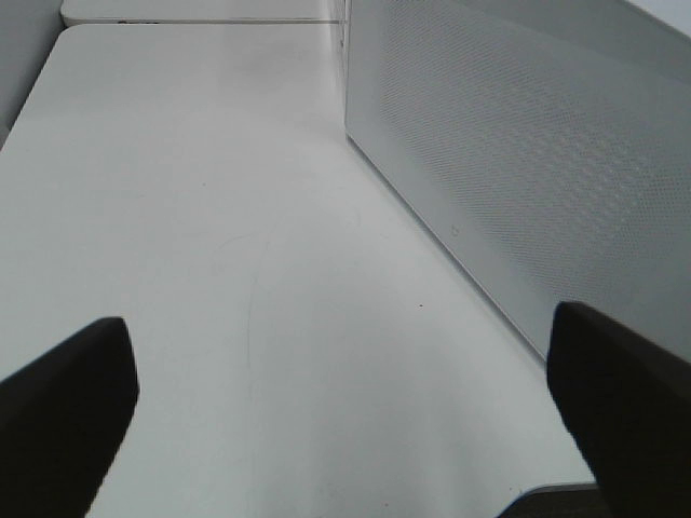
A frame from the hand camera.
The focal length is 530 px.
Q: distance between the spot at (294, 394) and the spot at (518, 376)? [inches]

6.4 inches

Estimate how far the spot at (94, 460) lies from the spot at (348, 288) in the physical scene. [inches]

13.1 inches

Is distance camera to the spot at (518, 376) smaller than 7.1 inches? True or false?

false

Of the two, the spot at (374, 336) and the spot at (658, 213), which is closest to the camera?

the spot at (658, 213)

